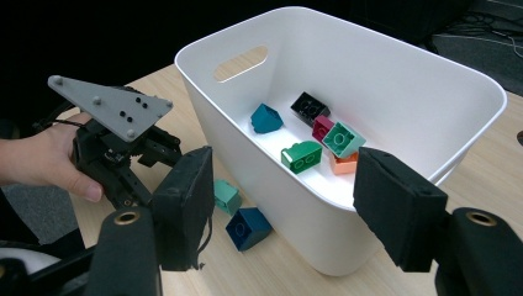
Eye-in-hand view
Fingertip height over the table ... 0.194 m.
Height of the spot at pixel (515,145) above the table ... 0.000 m.
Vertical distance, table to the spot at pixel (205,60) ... 0.128 m.
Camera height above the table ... 0.282 m.
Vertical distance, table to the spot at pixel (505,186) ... 0.000 m.
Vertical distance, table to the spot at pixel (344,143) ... 0.048 m.
